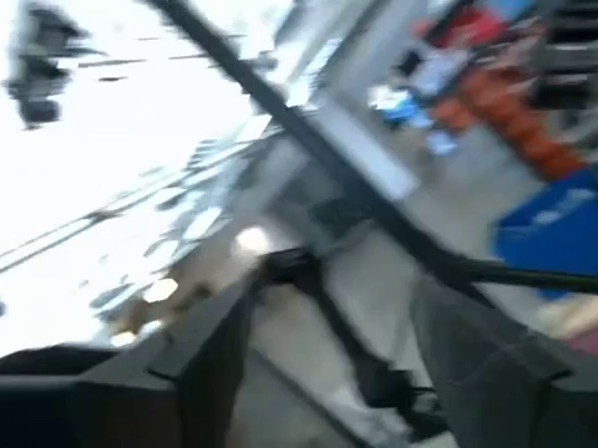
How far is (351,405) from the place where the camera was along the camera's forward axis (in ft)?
3.82

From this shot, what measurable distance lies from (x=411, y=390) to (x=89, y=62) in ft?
9.05

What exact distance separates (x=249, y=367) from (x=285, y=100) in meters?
1.04

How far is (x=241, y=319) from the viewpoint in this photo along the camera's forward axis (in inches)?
3.57

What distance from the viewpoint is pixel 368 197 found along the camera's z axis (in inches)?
22.65

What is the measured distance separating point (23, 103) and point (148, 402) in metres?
2.88

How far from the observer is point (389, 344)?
10.571 ft

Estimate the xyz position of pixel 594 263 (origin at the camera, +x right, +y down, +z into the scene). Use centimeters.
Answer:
(136.8, 18.2, 187.5)

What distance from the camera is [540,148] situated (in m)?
2.23

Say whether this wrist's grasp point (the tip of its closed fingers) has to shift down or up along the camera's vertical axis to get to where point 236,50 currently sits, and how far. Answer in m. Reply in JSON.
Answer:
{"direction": "up", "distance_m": 0.269}

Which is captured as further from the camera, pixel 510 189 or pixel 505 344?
pixel 510 189

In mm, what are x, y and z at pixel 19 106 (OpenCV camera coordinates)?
(-1688, -709, 2361)

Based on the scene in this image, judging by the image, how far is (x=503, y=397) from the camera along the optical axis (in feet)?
0.22

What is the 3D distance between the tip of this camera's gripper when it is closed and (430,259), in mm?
498

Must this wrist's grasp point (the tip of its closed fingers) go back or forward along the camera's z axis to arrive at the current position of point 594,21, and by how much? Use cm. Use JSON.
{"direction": "forward", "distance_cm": 8.4}

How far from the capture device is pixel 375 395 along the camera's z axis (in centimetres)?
70.9

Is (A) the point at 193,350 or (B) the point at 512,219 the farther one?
(B) the point at 512,219

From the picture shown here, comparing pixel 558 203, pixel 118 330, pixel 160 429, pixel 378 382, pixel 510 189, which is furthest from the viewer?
pixel 118 330

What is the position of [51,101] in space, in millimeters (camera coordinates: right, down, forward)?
(-1487, -737, 2361)

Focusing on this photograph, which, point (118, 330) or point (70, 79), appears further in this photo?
point (118, 330)

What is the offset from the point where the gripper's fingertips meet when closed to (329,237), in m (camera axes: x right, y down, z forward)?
(0.397, 0.158, 5.323)

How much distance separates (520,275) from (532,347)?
54.5cm

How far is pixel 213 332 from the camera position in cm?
7.3

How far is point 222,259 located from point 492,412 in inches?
216.27

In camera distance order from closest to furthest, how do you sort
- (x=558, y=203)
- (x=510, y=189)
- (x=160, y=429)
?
1. (x=160, y=429)
2. (x=558, y=203)
3. (x=510, y=189)

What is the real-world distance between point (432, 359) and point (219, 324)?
5.0 centimetres

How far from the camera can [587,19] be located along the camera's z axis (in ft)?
0.64
